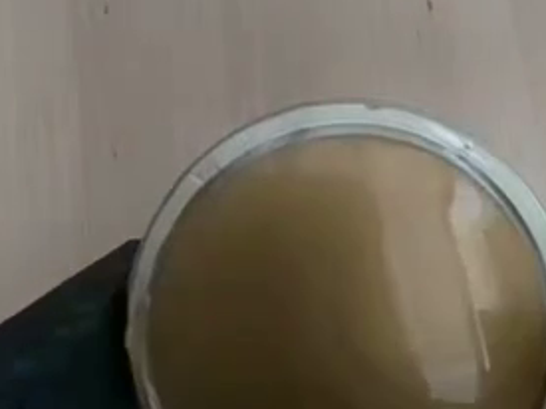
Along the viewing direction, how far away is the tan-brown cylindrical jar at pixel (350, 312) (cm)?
8.7 cm
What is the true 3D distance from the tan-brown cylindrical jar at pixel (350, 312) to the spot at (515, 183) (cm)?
2.9 cm
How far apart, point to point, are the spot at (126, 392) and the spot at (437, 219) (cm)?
4.8 cm
